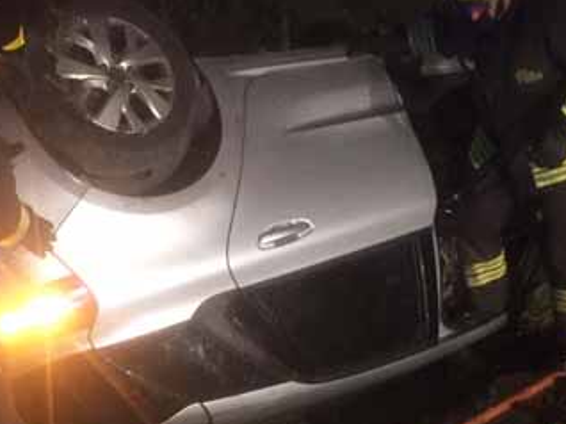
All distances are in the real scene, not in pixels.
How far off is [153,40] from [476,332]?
1.77 meters

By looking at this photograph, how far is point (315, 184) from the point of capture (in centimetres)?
344

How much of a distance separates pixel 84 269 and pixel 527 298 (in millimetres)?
2397

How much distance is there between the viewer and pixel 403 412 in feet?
13.8

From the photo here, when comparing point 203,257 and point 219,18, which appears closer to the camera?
point 203,257

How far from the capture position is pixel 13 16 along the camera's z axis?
2.98 metres

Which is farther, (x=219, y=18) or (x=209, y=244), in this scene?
(x=219, y=18)

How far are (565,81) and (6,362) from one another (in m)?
2.42

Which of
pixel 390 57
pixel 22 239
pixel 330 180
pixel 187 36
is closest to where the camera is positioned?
pixel 22 239

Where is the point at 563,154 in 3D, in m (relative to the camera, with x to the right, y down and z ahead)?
(1.11, -0.23, 3.77)

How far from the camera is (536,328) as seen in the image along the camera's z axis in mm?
4529

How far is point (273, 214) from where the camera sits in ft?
10.9

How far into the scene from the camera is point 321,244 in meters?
3.37

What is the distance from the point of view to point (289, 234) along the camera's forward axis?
3308 mm

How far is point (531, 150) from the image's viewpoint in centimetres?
384

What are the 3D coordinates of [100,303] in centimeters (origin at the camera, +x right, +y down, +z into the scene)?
(-58, 29, 301)

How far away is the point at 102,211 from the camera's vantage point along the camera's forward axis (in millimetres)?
3066

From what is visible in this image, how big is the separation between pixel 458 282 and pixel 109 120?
1.78 m

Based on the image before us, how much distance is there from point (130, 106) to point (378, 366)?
133cm

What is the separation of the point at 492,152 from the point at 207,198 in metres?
1.48

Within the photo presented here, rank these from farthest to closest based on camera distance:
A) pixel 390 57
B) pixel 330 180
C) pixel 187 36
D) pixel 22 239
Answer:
pixel 187 36 → pixel 390 57 → pixel 330 180 → pixel 22 239

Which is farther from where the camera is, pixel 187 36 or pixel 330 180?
pixel 187 36

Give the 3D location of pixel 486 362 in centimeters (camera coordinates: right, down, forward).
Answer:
(95, 70, 440)
